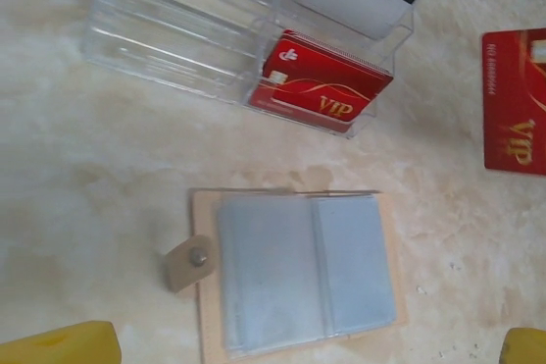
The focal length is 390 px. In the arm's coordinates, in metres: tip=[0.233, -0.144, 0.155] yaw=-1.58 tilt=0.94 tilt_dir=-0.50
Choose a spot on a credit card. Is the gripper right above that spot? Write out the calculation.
Credit card: at (539, 97)
Going straight down, the gripper lands at: (163, 339)
Error right in the image ≈ 0.125 m
Error up in the image ≈ 0.112 m
Image right, in the arm's axes = (cos(yaw), sin(yaw)) = (cos(-1.58), sin(-1.58)) = (-0.009, -1.000)
Image up, in the arm's axes = (-sin(yaw), cos(yaw)) = (1.000, -0.009)
Move = error right × image right + error up × image up = 0.125 × (-0.009, -1.000) + 0.112 × (1.000, -0.009) = (0.111, -0.126) m
Target = tip + move = (0.233, -0.144) + (0.111, -0.126) = (0.344, -0.270) m
Distance to move = √(0.111² + (-0.126)²) = 0.168 m
Lined up (within 0.02 m)? 0.168 ≥ 0.02, so no
